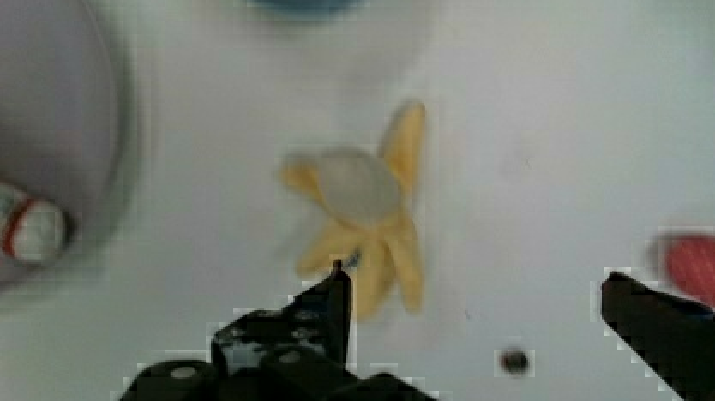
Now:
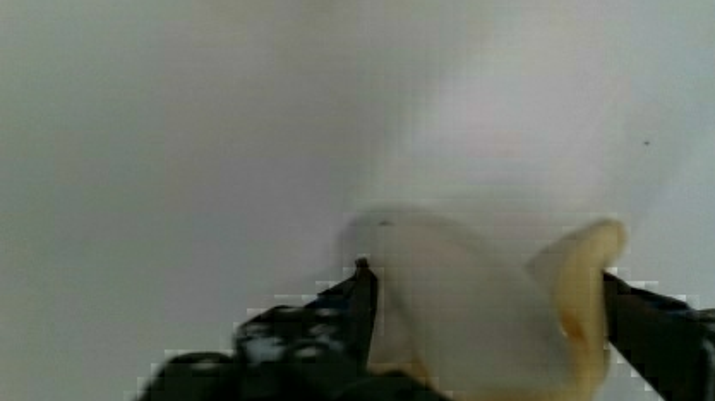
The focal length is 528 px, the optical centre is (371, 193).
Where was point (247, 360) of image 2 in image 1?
on the gripper
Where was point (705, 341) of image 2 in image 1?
on the gripper
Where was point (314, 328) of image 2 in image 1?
on the gripper
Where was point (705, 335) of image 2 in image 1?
on the gripper
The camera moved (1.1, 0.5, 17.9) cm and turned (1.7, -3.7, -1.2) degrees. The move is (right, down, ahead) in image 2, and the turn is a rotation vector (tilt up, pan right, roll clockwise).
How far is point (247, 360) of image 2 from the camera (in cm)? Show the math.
Same point in image 1: it moves with the camera, so can't triangulate
Depth by eye ≈ 10.2 cm
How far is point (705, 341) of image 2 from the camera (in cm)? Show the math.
Same point in image 1: it moves with the camera, so can't triangulate
Depth by eye ≈ 11.4 cm
